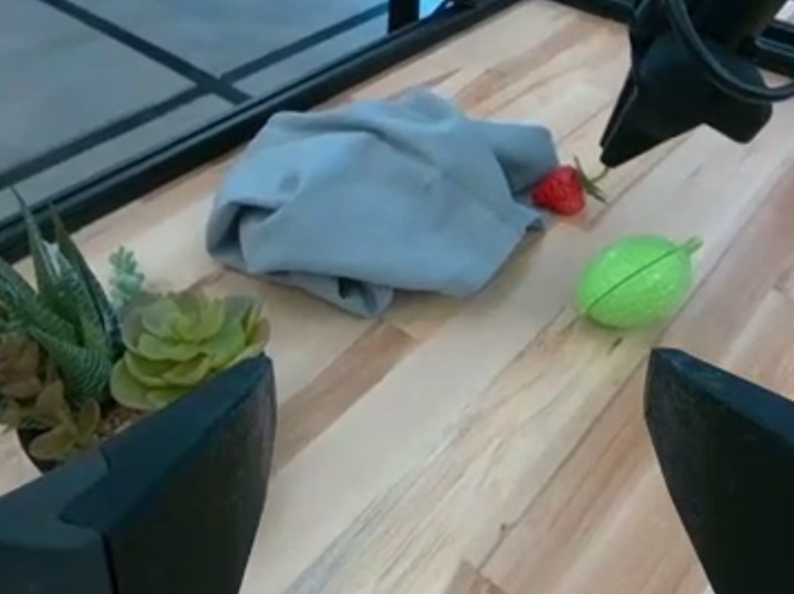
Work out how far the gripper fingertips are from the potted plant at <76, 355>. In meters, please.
0.203 meters
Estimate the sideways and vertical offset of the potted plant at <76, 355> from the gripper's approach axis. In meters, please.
left: 0.128 meters; down: 0.069 meters
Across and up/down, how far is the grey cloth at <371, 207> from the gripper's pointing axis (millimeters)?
left: 23 millimeters; down: 57 millimeters
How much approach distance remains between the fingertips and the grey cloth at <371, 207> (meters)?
0.302 meters
